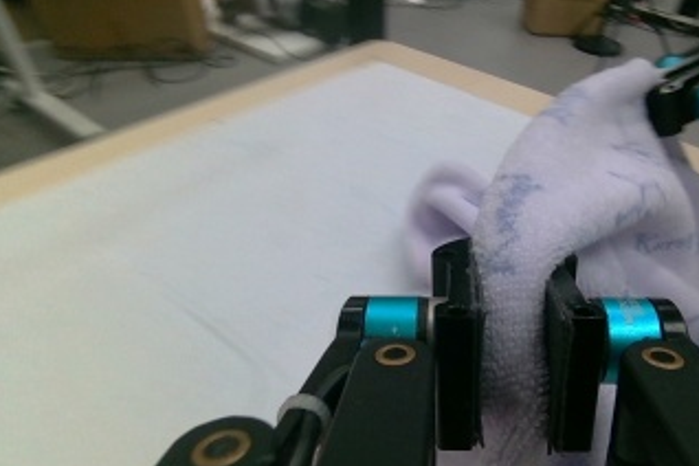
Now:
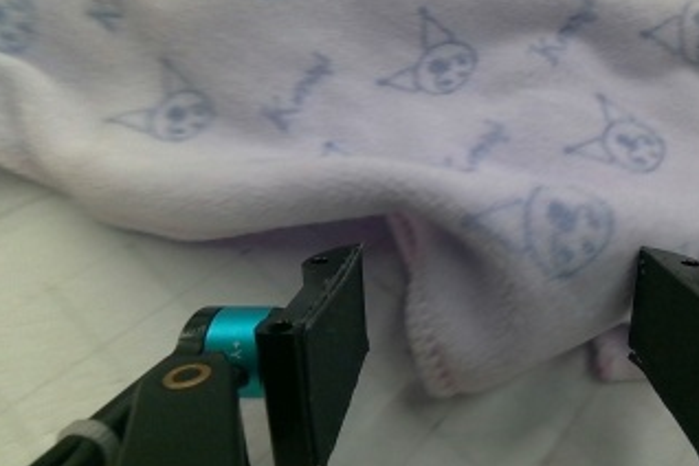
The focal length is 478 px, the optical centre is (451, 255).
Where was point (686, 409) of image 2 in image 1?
on the gripper
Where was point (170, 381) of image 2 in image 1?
on the gripper
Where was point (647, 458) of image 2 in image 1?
out of view
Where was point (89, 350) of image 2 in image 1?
out of view
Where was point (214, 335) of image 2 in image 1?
on the gripper
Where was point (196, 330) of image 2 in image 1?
on the gripper
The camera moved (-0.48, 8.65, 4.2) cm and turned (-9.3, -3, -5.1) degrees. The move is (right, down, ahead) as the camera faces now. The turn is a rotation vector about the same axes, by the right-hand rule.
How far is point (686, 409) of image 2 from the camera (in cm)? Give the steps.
Same point in image 1: it moves with the camera, so can't triangulate
Estimated depth ≈ 7.8 cm
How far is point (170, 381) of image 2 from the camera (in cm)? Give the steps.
Same point in image 1: it moves with the camera, so can't triangulate
Estimated depth ≈ 6.2 cm
